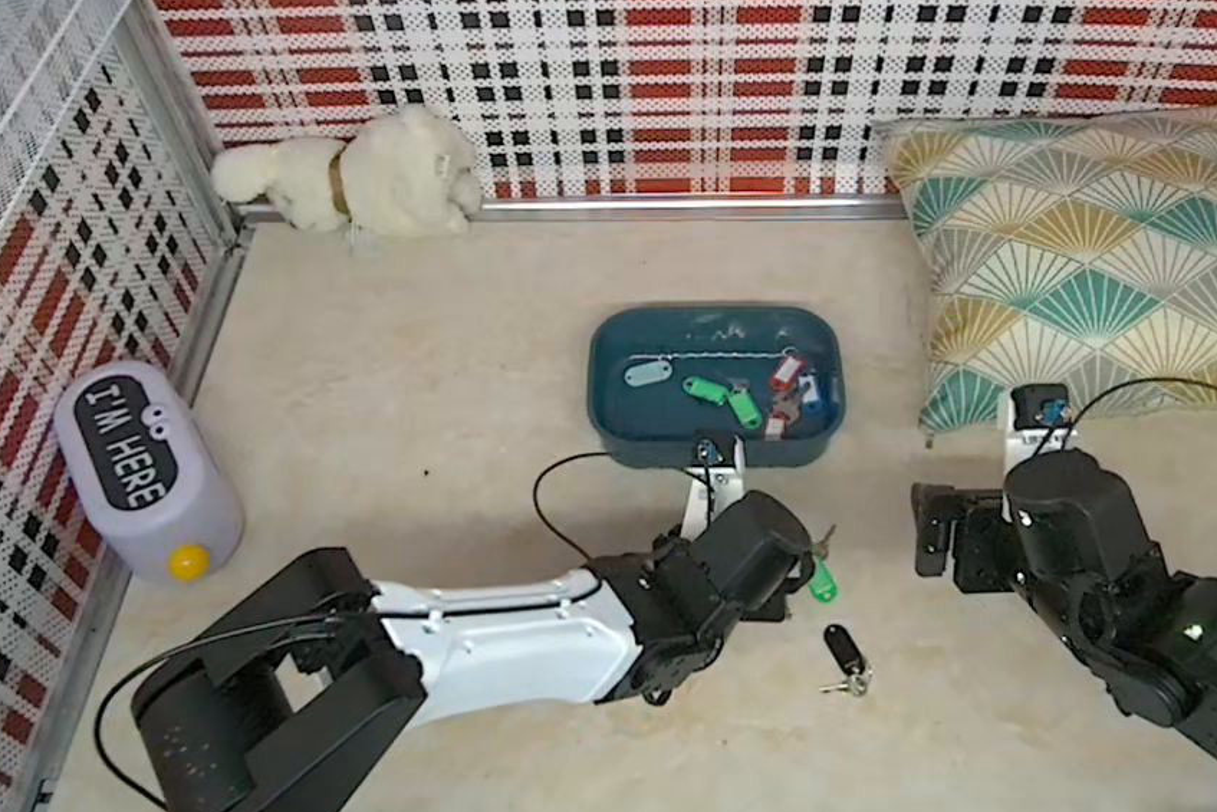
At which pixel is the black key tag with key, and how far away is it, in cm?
(844, 650), 90.2 cm
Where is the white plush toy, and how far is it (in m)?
(404, 176), 1.129 m
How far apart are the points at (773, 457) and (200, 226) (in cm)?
73.6
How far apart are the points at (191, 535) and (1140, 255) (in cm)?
86.8
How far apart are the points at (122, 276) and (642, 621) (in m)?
0.732
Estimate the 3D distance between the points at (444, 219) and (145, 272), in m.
0.313
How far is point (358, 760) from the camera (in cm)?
45.1
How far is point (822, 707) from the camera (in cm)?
87.4
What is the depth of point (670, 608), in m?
0.672
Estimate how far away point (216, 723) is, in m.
0.468
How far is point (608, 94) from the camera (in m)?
1.179
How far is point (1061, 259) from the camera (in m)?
0.975
